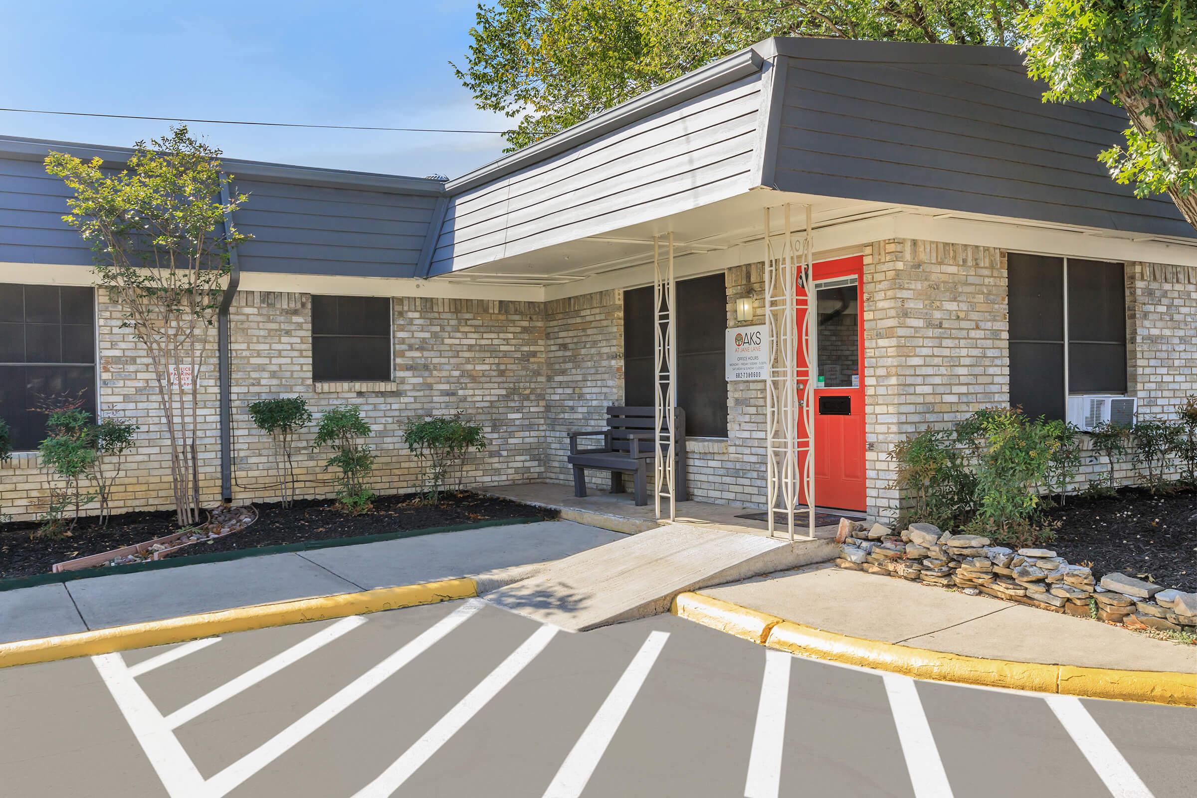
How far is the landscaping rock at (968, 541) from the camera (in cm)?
684.4
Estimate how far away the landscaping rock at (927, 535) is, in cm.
717.4
